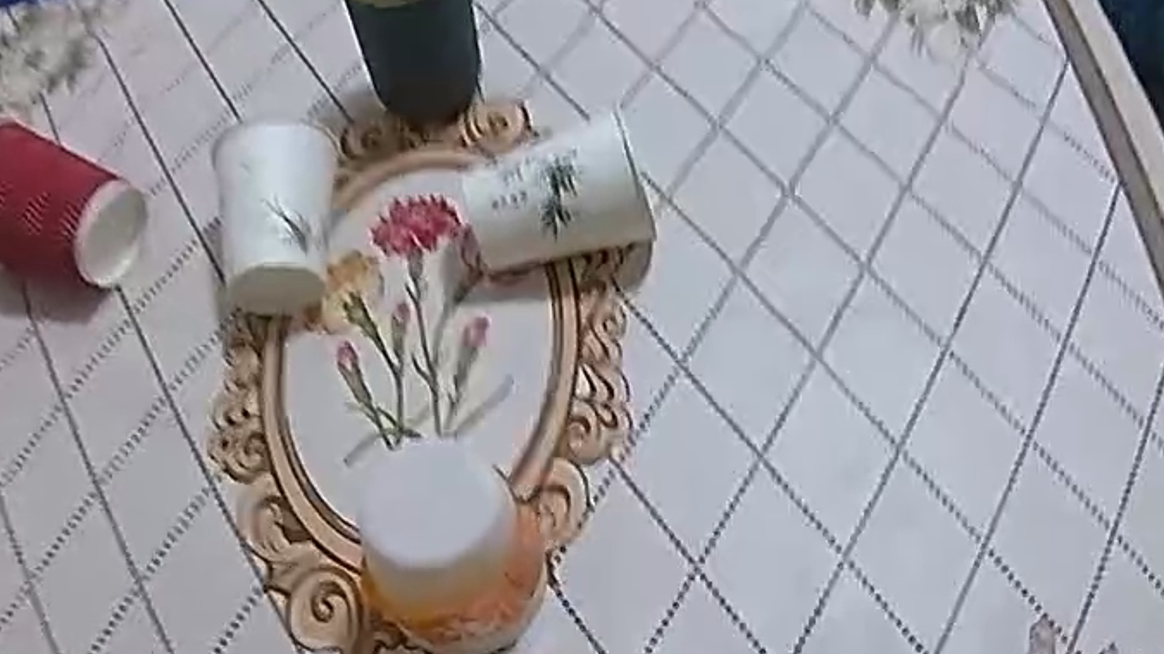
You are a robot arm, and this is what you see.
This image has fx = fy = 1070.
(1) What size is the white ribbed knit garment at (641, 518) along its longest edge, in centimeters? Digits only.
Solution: not in the image
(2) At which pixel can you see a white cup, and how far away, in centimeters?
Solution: (275, 213), 52.3 centimetres
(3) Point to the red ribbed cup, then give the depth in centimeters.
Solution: (42, 204), 53.0 centimetres
